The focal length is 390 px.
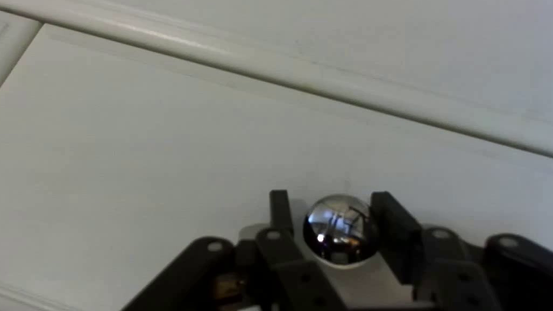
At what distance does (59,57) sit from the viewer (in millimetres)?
206

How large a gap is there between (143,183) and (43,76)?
83 millimetres

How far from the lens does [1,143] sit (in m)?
0.19

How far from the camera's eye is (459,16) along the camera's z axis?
8.84 inches

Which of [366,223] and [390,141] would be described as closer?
[366,223]

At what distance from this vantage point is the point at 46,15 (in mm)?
216

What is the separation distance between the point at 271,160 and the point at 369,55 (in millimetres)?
79

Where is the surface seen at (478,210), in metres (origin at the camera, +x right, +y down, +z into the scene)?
(0.091, 0.025, 0.182)

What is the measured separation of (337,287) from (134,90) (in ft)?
0.45

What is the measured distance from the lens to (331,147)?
191 millimetres

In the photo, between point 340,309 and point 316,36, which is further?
point 316,36

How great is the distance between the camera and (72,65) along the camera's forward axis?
0.670 feet

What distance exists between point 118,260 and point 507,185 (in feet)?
0.59

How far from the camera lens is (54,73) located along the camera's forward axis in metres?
0.20

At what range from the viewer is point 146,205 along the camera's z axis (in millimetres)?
176

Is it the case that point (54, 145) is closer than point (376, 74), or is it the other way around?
point (54, 145)

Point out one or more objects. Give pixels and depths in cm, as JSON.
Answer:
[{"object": "round chrome knob", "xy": [341, 230], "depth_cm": 15.8}, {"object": "drawer", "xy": [129, 132], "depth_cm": 19.0}]

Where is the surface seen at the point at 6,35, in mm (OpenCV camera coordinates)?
(-146, -65, 210)
